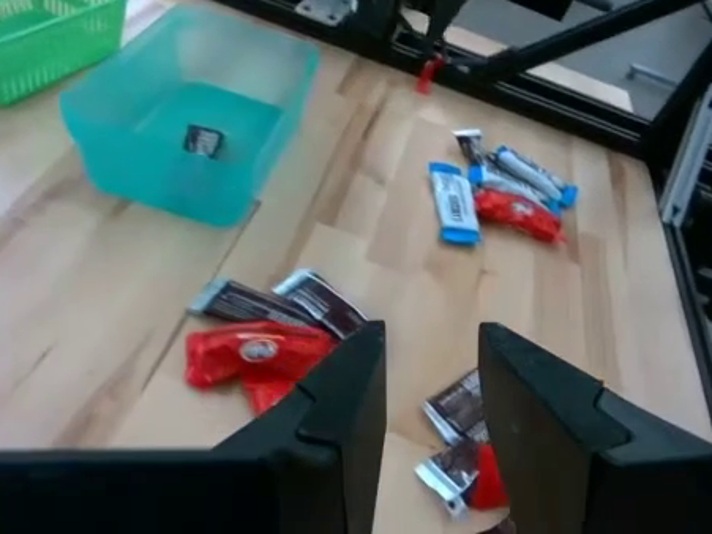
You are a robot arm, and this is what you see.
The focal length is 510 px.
To slide the teal bin @ (182, 114) away from the centre of the photo, which side of it should I push, left or right? Answer in JSON.
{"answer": "right"}
Would a small pan to the right move the red candy @ (507, 209) closer to the edge of the picture? Answer in JSON.
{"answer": "no"}
